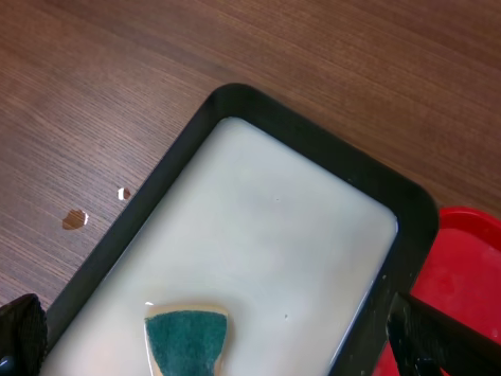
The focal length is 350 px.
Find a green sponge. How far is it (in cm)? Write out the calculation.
Pixel: (188, 341)
Edges: (146, 342), (225, 342)
Apparent size = 225 - 146 = 79 px
True size ≈ 5.5 cm
Distance from the camera = focal length × true size / apparent size = 350 × 5.5 / 79 = 24.4 cm
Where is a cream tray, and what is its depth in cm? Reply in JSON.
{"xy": [302, 122], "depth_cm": 25.6}
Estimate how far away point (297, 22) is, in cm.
33.1
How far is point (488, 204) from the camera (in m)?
0.283
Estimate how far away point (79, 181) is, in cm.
27.7
